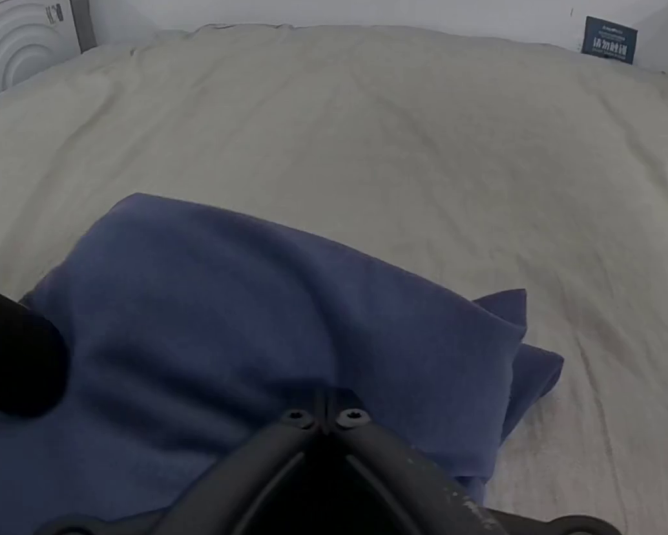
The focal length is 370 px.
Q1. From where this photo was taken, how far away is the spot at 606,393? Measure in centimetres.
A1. 12.2 centimeters

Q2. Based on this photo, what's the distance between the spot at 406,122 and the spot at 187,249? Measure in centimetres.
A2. 24.0 centimeters

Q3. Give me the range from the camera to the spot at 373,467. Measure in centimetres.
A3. 7.2 centimeters

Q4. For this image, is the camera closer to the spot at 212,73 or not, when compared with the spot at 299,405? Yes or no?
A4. No

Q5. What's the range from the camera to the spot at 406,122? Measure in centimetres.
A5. 30.1 centimeters

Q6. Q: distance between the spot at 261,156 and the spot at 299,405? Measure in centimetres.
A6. 21.0 centimeters

